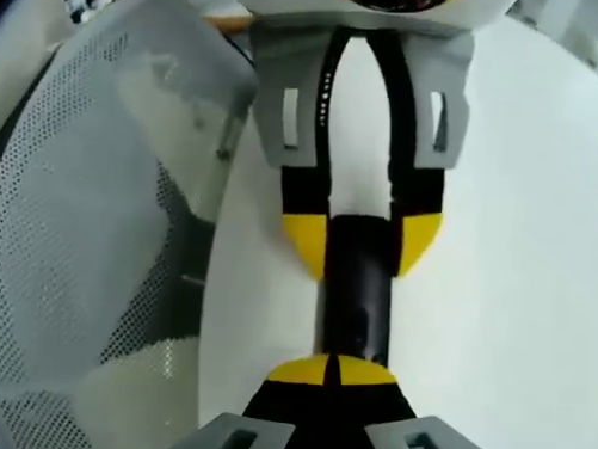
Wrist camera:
farther from camera (the surface at (302, 35) vs the surface at (531, 283)): The surface at (531, 283)
camera depth of the surface at (456, 358): 12 centimeters
Euclidean the surface at (456, 358)–the surface at (302, 35): 19 centimeters
